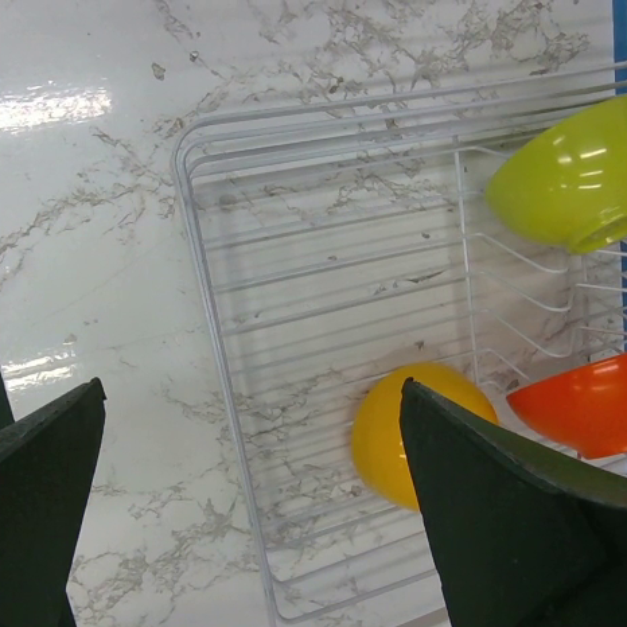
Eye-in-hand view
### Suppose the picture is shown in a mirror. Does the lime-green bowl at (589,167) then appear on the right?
no

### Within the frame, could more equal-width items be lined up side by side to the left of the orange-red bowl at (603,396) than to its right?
yes

